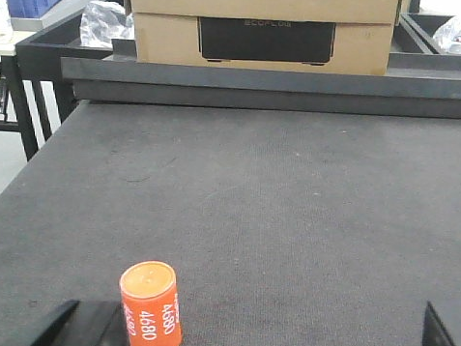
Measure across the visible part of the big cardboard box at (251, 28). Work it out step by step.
True span ≈ 45.0 cm
Edges: (135, 28), (392, 28)
Span in pixels = 392 - 135 = 257 px
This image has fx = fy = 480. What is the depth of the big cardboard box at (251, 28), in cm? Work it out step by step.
Distance from the camera = focal length × true span / span in pixels = 480 × 45.0 / 257 = 84.0 cm
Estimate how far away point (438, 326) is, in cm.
9.7
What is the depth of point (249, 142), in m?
0.78
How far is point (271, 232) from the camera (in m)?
0.58
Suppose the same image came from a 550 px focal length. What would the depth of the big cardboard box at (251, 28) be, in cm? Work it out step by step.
Distance from the camera = focal length × true span / span in pixels = 550 × 45.0 / 257 = 96.3 cm
